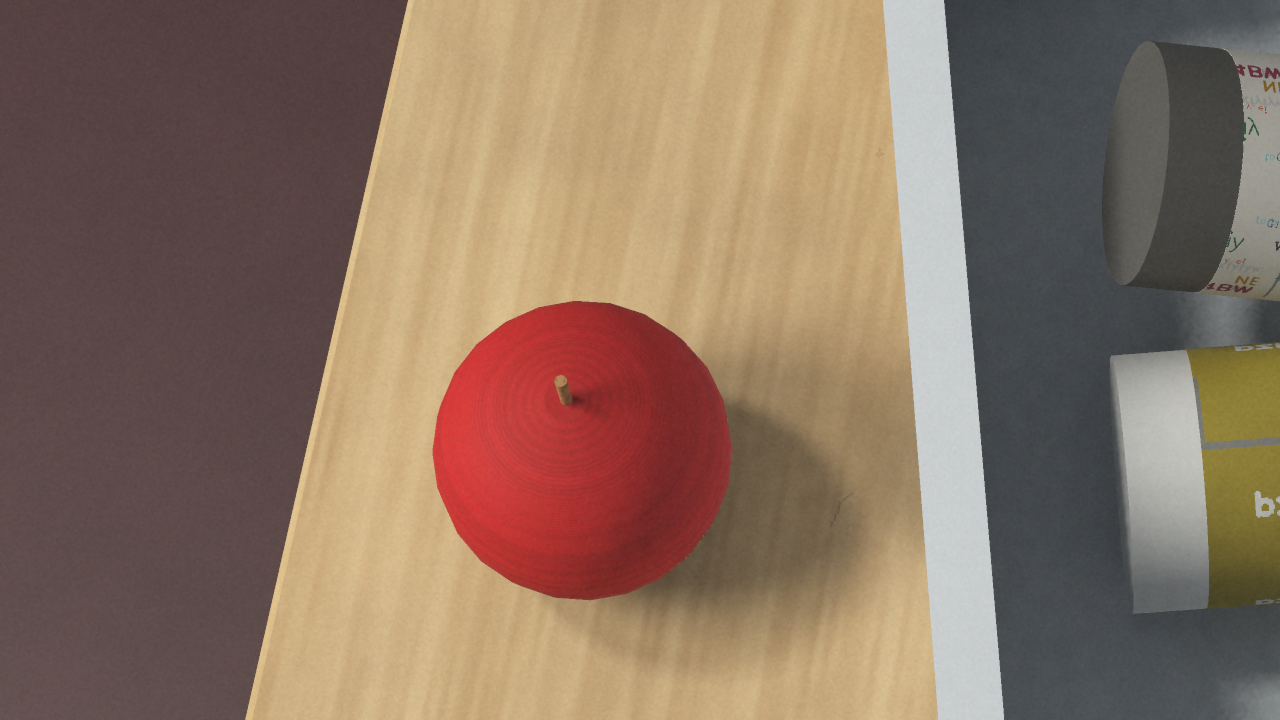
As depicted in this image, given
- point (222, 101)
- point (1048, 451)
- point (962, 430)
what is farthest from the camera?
point (222, 101)

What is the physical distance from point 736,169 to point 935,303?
0.358ft

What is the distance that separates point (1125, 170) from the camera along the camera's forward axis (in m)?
0.792

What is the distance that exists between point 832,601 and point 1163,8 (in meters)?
0.155

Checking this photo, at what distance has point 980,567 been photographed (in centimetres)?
74.8

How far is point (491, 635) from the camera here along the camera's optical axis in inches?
32.77

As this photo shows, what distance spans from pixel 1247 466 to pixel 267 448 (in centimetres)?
97.3

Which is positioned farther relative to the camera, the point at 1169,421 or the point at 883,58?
the point at 883,58

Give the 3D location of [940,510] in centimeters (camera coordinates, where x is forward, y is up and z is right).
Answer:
(75.3, -2.9, 5.8)

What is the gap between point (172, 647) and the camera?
1.672m

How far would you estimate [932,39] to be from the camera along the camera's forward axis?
0.792 meters

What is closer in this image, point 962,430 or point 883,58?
point 962,430

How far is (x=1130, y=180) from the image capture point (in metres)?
0.787

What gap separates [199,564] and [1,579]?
3.41 inches

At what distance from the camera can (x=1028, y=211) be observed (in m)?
0.854

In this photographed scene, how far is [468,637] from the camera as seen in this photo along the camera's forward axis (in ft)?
2.732

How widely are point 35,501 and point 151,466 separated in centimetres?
5.3

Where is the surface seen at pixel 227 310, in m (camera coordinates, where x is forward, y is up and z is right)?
(1.730, 0.022, -0.182)

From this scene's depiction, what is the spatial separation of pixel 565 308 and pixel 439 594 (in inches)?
2.87

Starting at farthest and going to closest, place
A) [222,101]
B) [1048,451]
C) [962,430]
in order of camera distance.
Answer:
[222,101] → [1048,451] → [962,430]

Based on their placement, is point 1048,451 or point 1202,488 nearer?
point 1202,488

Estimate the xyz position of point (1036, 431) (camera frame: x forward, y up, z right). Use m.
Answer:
(0.834, -0.015, 0.084)

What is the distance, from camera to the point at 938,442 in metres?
0.759
